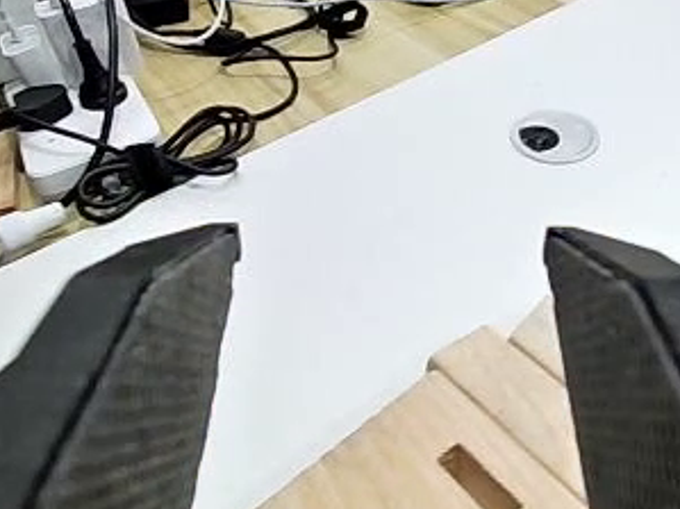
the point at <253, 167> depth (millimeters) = 476
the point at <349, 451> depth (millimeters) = 292
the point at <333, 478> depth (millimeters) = 285
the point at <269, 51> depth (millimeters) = 601
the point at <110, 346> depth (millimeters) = 69
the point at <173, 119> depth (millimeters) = 552
